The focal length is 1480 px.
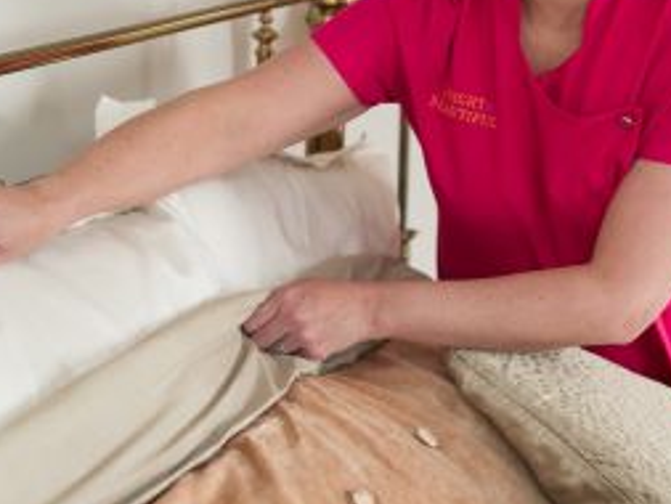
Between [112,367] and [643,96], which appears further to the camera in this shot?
[643,96]

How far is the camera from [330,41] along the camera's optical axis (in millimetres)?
1703

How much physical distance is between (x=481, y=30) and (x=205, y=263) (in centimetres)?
41

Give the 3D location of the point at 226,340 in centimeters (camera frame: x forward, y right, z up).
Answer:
(144, -10, -8)

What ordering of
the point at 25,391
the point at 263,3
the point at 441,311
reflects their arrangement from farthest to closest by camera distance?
the point at 263,3 → the point at 441,311 → the point at 25,391

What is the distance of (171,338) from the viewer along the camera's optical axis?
1.37m

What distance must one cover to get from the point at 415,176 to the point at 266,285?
1260mm

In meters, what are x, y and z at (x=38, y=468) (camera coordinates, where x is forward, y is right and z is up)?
(1.18, -0.23, -0.17)

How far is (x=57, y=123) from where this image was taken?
177 centimetres

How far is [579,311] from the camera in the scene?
150cm

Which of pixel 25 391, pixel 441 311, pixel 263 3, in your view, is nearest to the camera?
pixel 25 391

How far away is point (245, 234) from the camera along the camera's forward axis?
63.8 inches

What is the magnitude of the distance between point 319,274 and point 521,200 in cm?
24

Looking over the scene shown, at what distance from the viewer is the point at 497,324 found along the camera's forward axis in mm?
1508

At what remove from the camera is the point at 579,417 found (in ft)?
4.58

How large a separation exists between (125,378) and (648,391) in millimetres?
503

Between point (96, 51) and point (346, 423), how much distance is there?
54cm

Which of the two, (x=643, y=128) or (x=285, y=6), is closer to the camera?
(x=643, y=128)

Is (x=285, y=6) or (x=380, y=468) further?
(x=285, y=6)

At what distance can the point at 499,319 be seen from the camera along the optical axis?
1507mm

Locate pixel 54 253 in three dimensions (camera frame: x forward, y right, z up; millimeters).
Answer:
(1446, -274, -1)

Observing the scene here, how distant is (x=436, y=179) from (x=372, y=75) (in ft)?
0.47

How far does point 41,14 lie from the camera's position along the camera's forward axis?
66.9 inches
